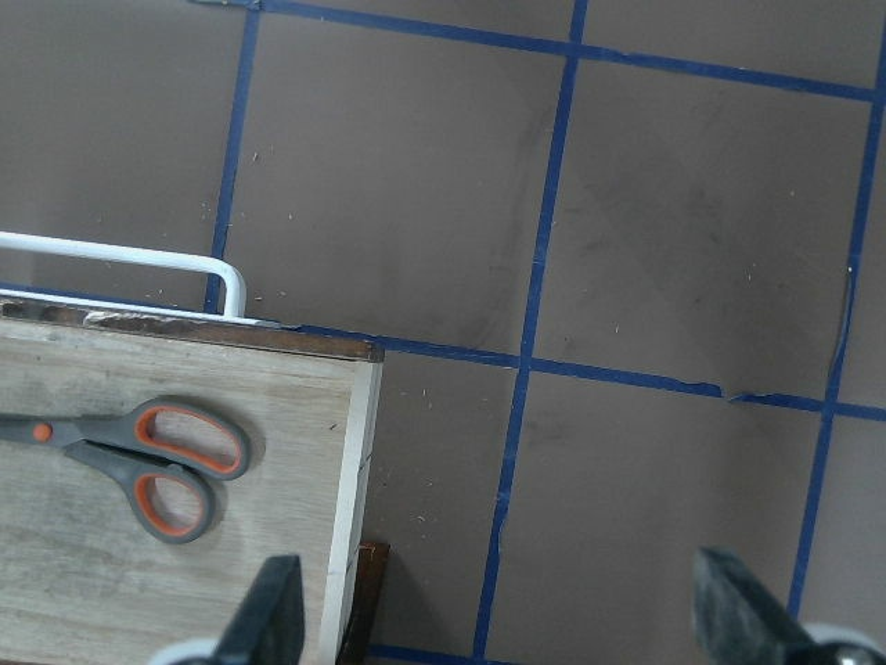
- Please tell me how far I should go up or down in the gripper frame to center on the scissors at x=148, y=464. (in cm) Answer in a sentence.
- The TCP, moving up or down in the tool frame to center on the scissors at x=148, y=464, needs to go 3.7 cm down.
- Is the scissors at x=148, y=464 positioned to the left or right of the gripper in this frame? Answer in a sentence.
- Relative to the gripper, the scissors at x=148, y=464 are on the left.
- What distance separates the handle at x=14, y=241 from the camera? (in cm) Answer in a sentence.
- The distance between the camera and the handle at x=14, y=241 comes out to 34.4 cm.
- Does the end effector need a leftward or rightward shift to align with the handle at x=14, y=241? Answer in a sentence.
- From the hand's current position, the handle at x=14, y=241 is to the left.
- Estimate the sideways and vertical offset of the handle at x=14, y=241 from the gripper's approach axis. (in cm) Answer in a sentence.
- The sideways and vertical offset from the gripper's axis to the handle at x=14, y=241 is 24.5 cm left and 8.8 cm up.
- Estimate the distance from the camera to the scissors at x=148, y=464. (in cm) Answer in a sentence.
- From the viewpoint of this photo, the scissors at x=148, y=464 are 36.4 cm away.
